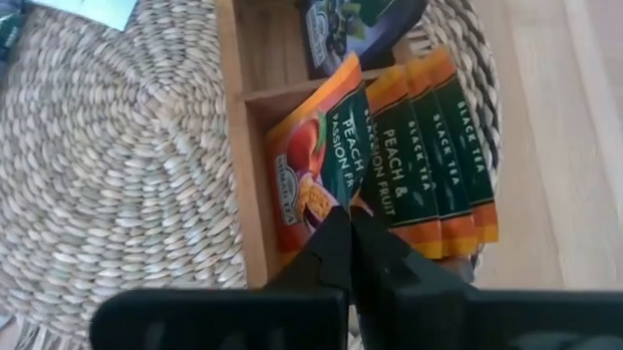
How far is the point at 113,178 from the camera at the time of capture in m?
0.178

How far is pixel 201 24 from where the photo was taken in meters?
0.195

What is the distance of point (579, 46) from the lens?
0.180 meters

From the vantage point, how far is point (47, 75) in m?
0.194

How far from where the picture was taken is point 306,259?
0.070 meters

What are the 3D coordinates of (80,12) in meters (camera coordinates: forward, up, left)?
(0.203, 0.102, 0.144)

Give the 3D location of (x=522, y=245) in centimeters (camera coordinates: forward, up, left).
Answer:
(15.9, -3.5, -10.4)

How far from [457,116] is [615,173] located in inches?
4.54

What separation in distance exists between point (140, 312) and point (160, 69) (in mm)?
187

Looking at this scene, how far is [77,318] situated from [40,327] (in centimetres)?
1.9

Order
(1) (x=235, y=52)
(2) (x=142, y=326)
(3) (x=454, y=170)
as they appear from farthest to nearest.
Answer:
(1) (x=235, y=52) → (3) (x=454, y=170) → (2) (x=142, y=326)

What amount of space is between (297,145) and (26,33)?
202 millimetres

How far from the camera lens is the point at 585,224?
0.160 m

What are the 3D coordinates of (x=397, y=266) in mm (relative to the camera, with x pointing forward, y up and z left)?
(68, -19, -18)

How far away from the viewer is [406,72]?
0.120 meters

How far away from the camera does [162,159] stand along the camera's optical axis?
0.586 ft

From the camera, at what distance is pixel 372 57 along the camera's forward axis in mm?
133

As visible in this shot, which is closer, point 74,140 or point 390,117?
point 390,117

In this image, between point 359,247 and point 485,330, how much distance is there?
45 millimetres

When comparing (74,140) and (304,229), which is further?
(74,140)

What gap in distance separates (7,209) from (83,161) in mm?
47

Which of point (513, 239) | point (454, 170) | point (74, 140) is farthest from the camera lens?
point (74, 140)
